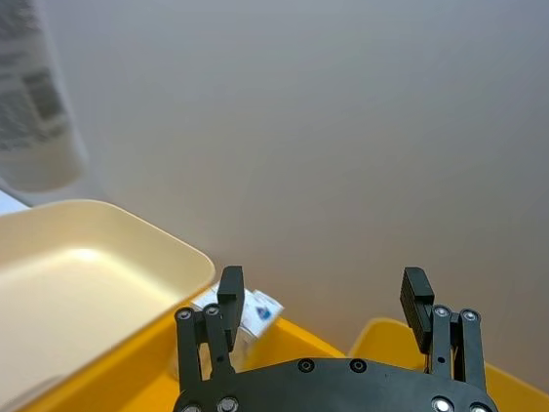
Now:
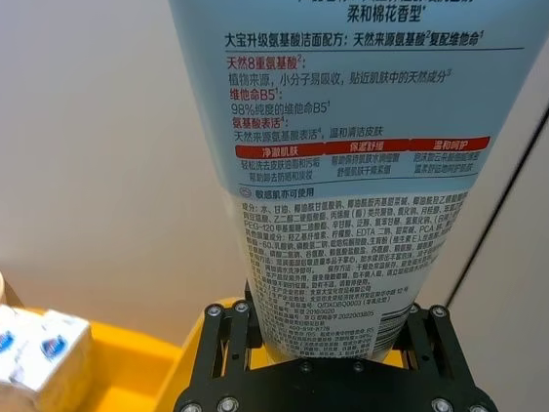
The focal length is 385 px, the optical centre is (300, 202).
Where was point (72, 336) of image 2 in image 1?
[274, 311]
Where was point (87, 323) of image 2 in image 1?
[281, 306]
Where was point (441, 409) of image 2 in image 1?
on the gripper
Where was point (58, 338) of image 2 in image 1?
[266, 308]
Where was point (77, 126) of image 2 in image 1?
[319, 163]
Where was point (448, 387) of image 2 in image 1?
on the gripper
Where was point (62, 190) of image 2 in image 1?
[287, 207]
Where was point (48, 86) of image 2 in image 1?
[311, 135]
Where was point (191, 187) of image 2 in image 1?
[387, 220]
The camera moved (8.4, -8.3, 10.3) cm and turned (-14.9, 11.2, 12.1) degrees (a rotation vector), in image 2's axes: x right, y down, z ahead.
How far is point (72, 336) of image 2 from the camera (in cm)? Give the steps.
In image 1: (274, 311)
Lens distortion: small
Corrected for the turn = (274, 311) rotated by (14.9, -11.2, -12.1) degrees = (212, 221)
Disparity in x = 212 - 72 = 140 px
Pixels from centre = 212 - 300 = -88 px
Depth = (focal length × move right - pixels from centre × move ahead) / disparity = (385 × 8.4 - (-88) × 10.3) / 140 = (3234 - (-906.4)) / 140 = 4140.4 / 140 = 29.6 cm
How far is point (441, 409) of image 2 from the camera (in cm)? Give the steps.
In image 1: it moves with the camera, so can't triangulate
Depth by eye ≈ 11.0 cm
